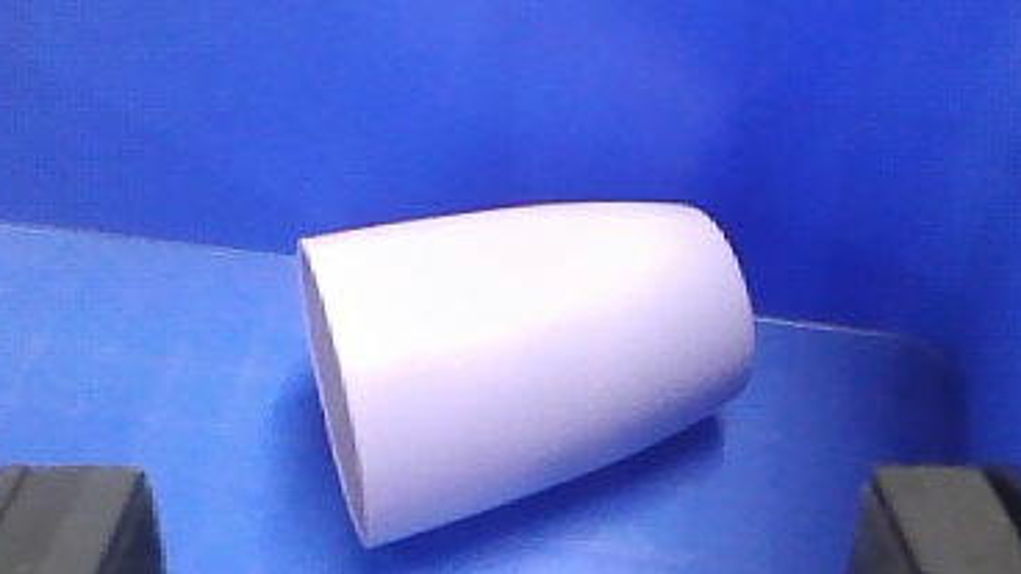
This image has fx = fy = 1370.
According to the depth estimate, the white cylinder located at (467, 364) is 31 cm from the camera.
